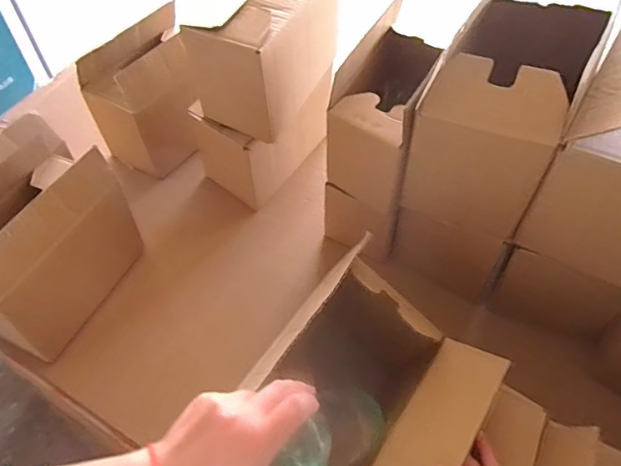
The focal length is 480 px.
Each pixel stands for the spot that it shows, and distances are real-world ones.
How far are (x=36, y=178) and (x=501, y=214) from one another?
2.008 ft

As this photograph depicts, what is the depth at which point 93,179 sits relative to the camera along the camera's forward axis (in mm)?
611

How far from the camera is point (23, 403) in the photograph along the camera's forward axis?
1407 mm

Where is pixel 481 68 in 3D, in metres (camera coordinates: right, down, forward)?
(0.163, -0.161, 0.485)

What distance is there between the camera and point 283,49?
1.964 ft

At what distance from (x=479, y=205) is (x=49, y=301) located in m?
0.556

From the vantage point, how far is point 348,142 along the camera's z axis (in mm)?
591

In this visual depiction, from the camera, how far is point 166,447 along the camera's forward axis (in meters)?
0.335

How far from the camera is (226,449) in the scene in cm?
32.4

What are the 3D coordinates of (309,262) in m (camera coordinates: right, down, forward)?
(-0.005, 0.045, 0.773)

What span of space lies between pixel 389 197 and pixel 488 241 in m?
0.183

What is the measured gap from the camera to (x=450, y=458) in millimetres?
436

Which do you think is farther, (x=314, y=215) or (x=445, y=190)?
(x=314, y=215)

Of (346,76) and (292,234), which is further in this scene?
(292,234)

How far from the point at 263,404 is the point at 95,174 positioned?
0.417 meters

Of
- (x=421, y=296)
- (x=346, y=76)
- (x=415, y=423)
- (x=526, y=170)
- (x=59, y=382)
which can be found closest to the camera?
(x=415, y=423)

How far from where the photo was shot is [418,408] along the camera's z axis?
0.475 m

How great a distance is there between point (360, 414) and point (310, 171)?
1.665 ft

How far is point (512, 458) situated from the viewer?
19.11 inches

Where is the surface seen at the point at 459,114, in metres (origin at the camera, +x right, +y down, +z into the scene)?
(0.150, -0.122, 0.512)

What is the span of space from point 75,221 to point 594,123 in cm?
58.2

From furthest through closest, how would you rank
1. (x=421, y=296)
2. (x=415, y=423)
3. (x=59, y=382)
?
(x=421, y=296)
(x=59, y=382)
(x=415, y=423)

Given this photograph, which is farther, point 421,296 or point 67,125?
point 67,125
